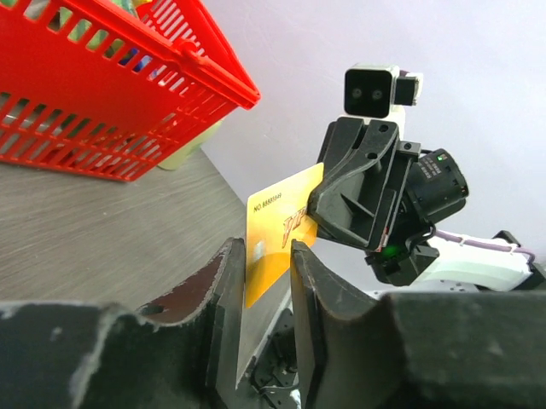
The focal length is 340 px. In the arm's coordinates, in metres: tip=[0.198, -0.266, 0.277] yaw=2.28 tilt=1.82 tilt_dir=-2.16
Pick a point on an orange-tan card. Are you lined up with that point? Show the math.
Orange-tan card: pixel (277, 219)
Where the gripper would land if lowered straight down: (261, 250)
Offset right in the image ~ 0.001 m
Offset up in the image ~ 0.018 m
Image right, in the arm's axes = (cos(yaw), sin(yaw)) = (cos(2.28), sin(2.28)) = (-0.651, 0.759)
Image up, in the arm's axes = (-sin(yaw), cos(yaw)) = (-0.759, -0.651)
Move = offset right * image right + offset up * image up = 0.001 * (-0.651, 0.759) + 0.018 * (-0.759, -0.651) = (-0.014, -0.011) m
Goal = tip + move = (0.198, -0.266) + (-0.014, -0.011) = (0.184, -0.277) m
Length of the move = sqrt((-0.014)**2 + (-0.011)**2) = 0.018 m
Lined up (within 0.02 m)? 0.018 < 0.02, so yes
